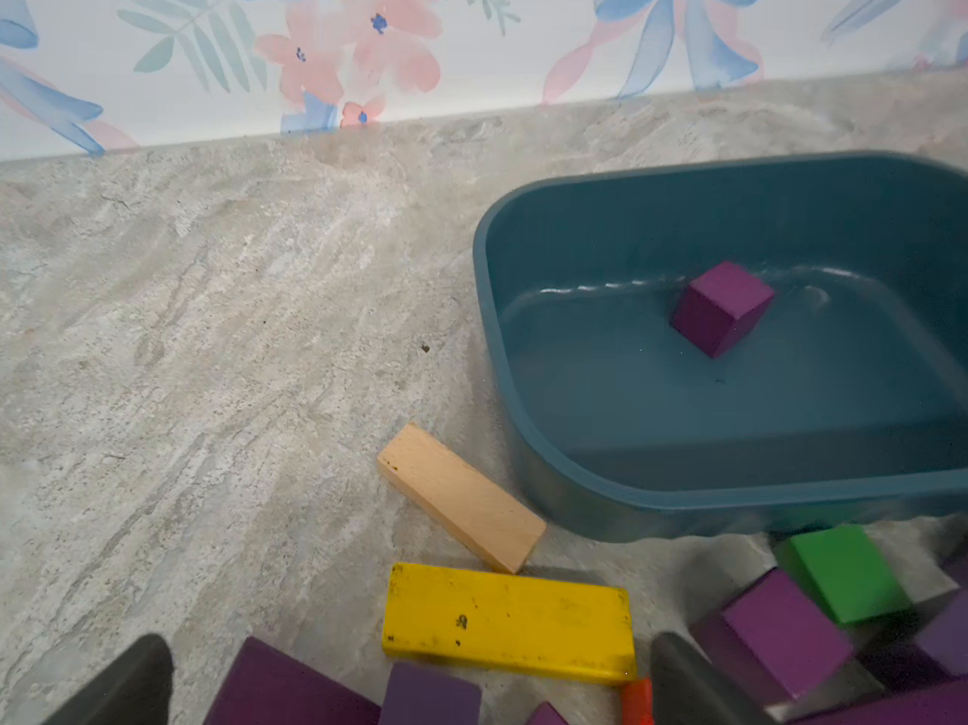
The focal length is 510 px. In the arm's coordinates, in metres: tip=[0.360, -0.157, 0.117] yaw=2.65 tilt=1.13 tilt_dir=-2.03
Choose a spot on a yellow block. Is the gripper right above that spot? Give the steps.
Yellow block: at (530, 625)
Where the gripper would land: (430, 704)
Offset right in the picture ≈ 0.036 m
Offset up in the picture ≈ 0.023 m
Picture right, in the arm's axes = (cos(yaw), sin(yaw)) = (cos(2.65), sin(2.65)) = (-0.882, 0.472)
Picture up, in the arm's axes = (-sin(yaw), cos(yaw)) = (-0.472, -0.882)
Move = offset right · picture right + offset up · picture up = 0.036 · (-0.882, 0.472) + 0.023 · (-0.472, -0.882) = (-0.043, -0.003) m
Goal = tip + move = (0.360, -0.157) + (-0.043, -0.003) = (0.317, -0.160) m
Length of the move = √((-0.043)² + (-0.003)²) = 0.043 m
Lined up (within 0.02 m)? 0.043 ≥ 0.02, so no
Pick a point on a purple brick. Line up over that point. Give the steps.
Purple brick: at (766, 638)
Where the gripper would land: (430, 704)
Offset right in the picture ≈ 0.111 m
Offset up in the picture ≈ 0.016 m
Picture right, in the arm's axes = (cos(yaw), sin(yaw)) = (cos(2.65), sin(2.65)) = (-0.882, 0.472)
Picture up, in the arm's axes = (-sin(yaw), cos(yaw)) = (-0.472, -0.882)
Move = offset right · picture right + offset up · picture up = 0.111 · (-0.882, 0.472) + 0.016 · (-0.472, -0.882) = (-0.105, 0.038) m
Goal = tip + move = (0.360, -0.157) + (-0.105, 0.038) = (0.255, -0.119) m
Length of the move = √((-0.105)² + 0.038²) = 0.112 m
Lined up before the move (within 0.02 m)? 0.112 ≥ 0.02, so no
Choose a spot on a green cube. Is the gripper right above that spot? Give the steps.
Green cube: at (837, 566)
Where the gripper would land: (430, 704)
Offset right in the picture ≈ 0.152 m
Offset up in the picture ≈ 0.040 m
Picture right, in the arm's axes = (cos(yaw), sin(yaw)) = (cos(2.65), sin(2.65)) = (-0.882, 0.472)
Picture up, in the arm's axes = (-sin(yaw), cos(yaw)) = (-0.472, -0.882)
Move = offset right · picture right + offset up · picture up = 0.152 · (-0.882, 0.472) + 0.040 · (-0.472, -0.882) = (-0.153, 0.036) m
Goal = tip + move = (0.360, -0.157) + (-0.153, 0.036) = (0.207, -0.121) m
Length of the move = √((-0.153)² + 0.036²) = 0.157 m
Lined up (within 0.02 m)? 0.157 ≥ 0.02, so no
